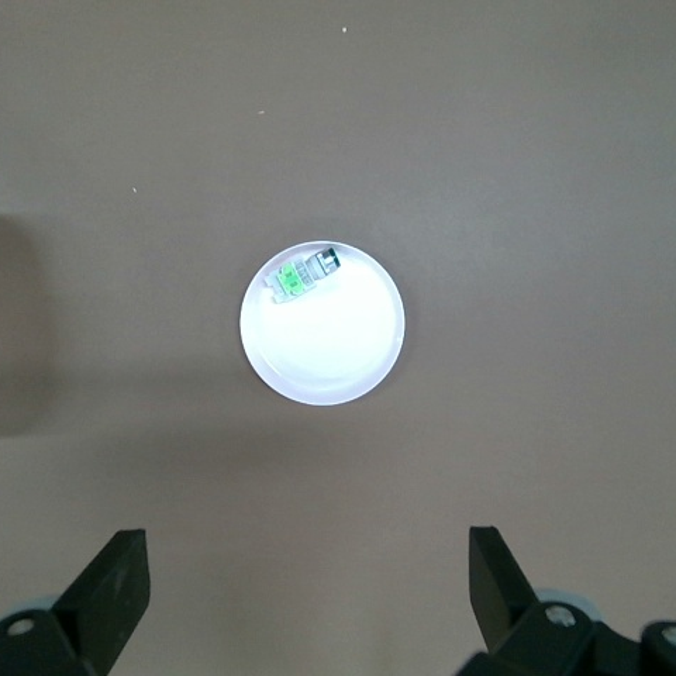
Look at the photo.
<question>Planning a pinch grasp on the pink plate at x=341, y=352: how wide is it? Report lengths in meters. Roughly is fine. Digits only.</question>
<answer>0.19</answer>
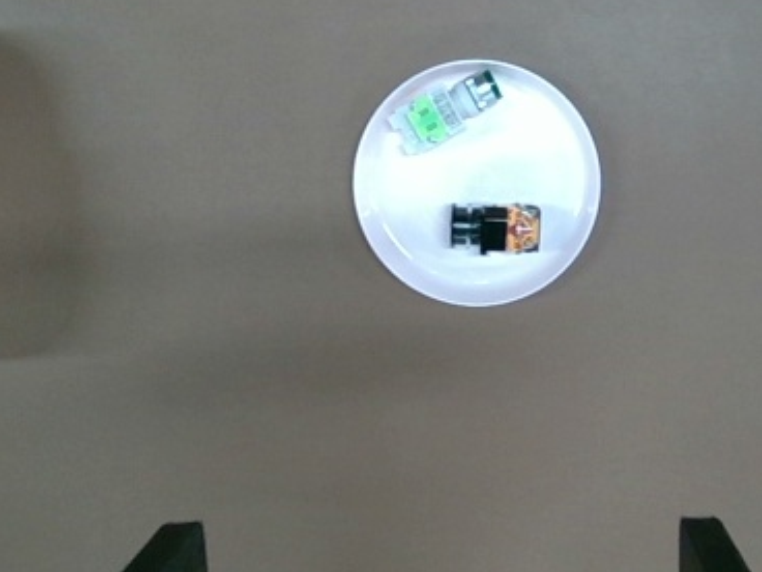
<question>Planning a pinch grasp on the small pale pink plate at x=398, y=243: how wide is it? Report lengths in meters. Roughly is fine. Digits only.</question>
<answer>0.19</answer>
